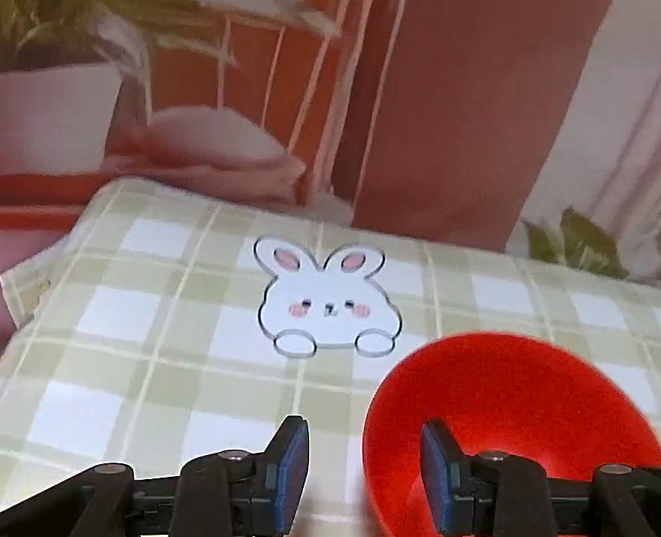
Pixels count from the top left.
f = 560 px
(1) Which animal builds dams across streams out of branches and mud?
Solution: The beaver
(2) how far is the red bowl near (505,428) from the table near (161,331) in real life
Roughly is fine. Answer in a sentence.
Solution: A string stretched from the table near (161,331) to the red bowl near (505,428) would measure 18 centimetres.
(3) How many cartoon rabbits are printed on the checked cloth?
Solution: Just one
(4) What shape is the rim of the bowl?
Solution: The bowl's rim is round.
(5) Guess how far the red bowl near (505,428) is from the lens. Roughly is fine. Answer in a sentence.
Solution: From the viewpoint of this photo, the red bowl near (505,428) is 23 centimetres away.
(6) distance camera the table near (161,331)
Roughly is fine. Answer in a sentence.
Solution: The table near (161,331) sits 28 centimetres from the camera.
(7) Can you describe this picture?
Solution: A dark two-fingered gripper is over a red bowl on a green and white checked cloth with a cartoon rabbit on it, and a backdrop showing plants is behind.
